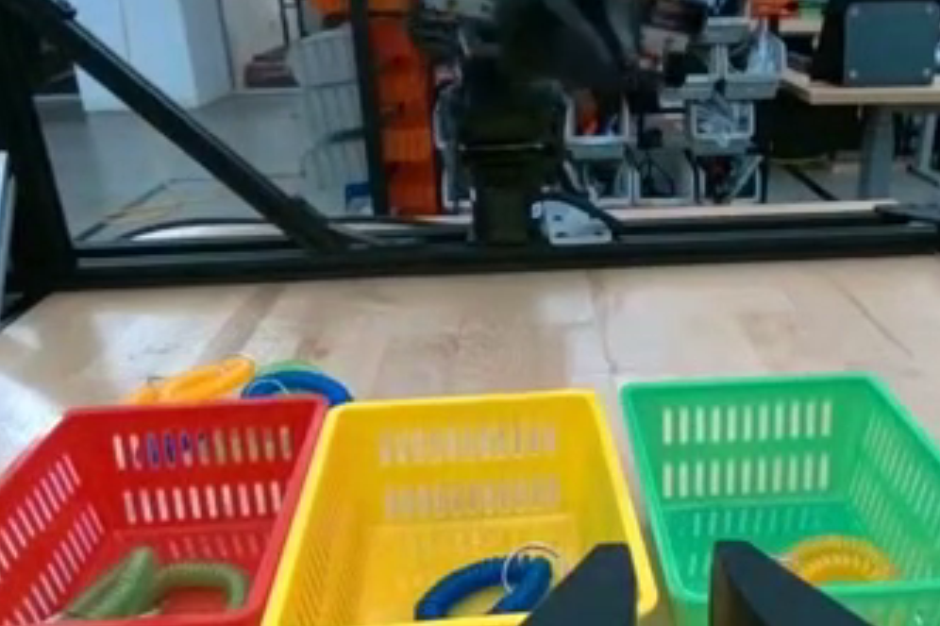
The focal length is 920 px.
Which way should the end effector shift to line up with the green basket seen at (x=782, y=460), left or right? Right.
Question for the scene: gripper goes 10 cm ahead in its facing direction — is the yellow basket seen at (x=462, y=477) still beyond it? Yes.
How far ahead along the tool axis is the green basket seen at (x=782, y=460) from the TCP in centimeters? About 27.1 cm.
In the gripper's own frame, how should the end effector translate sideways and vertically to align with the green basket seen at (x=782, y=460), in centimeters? 7.6 cm right / 9.9 cm down.
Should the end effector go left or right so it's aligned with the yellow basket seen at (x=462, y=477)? Left.
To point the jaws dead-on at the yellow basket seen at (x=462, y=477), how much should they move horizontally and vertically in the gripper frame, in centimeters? 6.1 cm left / 10.1 cm down.
